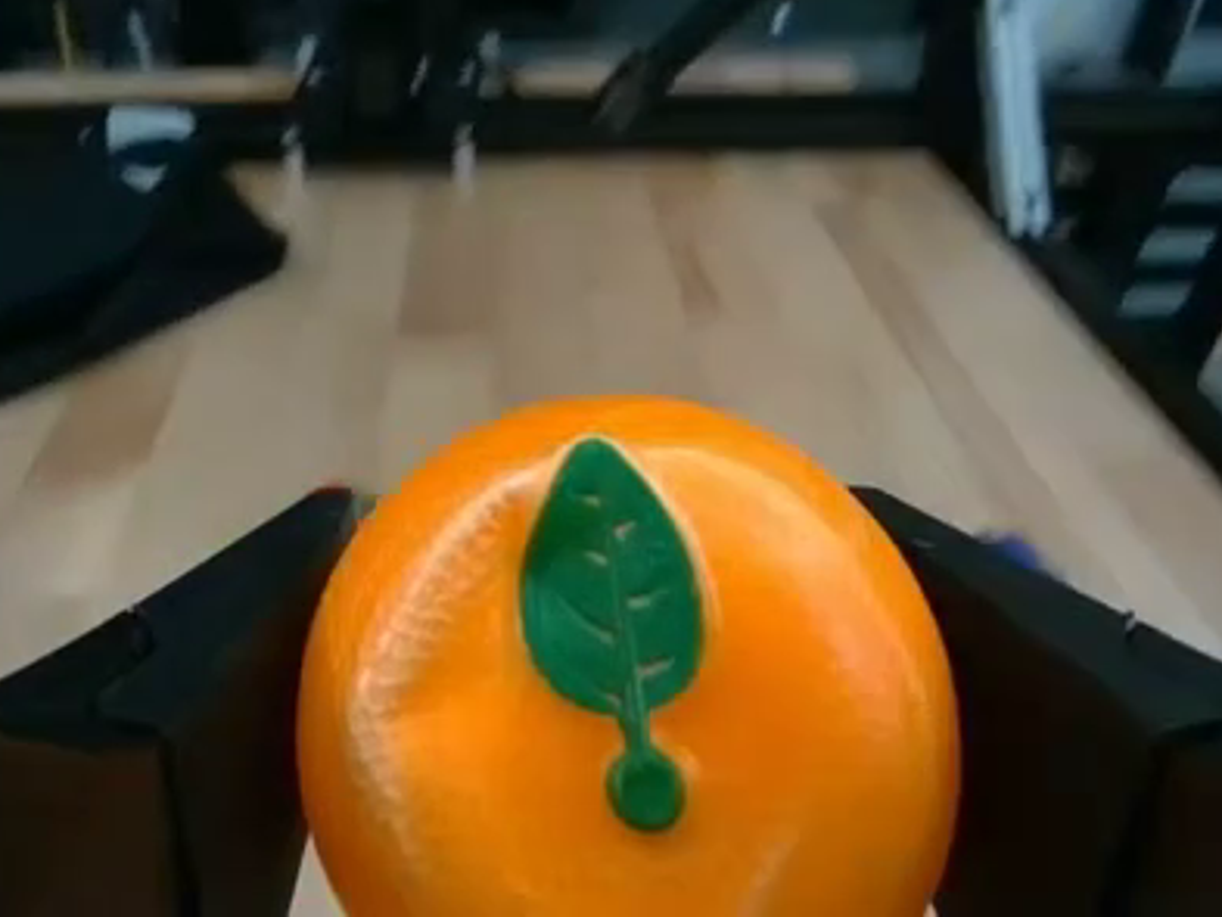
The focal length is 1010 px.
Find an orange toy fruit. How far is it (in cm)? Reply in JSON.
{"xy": [629, 704], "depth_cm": 6.7}
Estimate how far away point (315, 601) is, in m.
0.086
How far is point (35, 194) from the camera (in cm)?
55.0
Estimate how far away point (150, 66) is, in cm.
93.7
